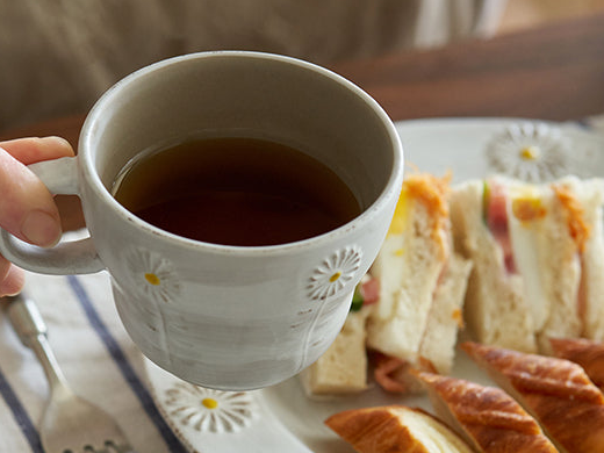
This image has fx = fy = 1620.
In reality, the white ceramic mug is 3.5 inches wide.
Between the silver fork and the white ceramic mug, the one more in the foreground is the white ceramic mug.
